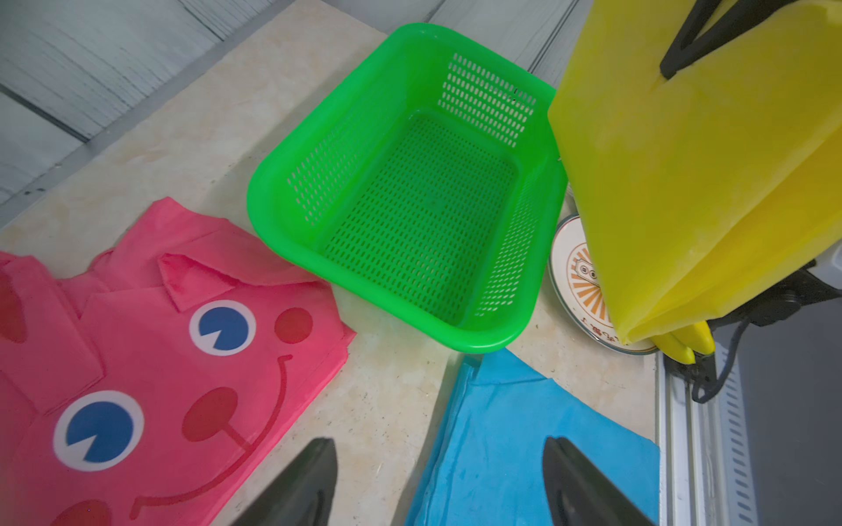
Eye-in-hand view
Q1. Please work out how wide the basket at pixel column 319, row 181 is.
A) 17.9 cm B) 56.1 cm C) 26.2 cm D) 38.3 cm
A1. C

Q2. Depth check: which is nearer the camera, the raincoat at pixel column 683, row 181 or the basket at pixel column 319, row 181?
A) the raincoat B) the basket
A2. A

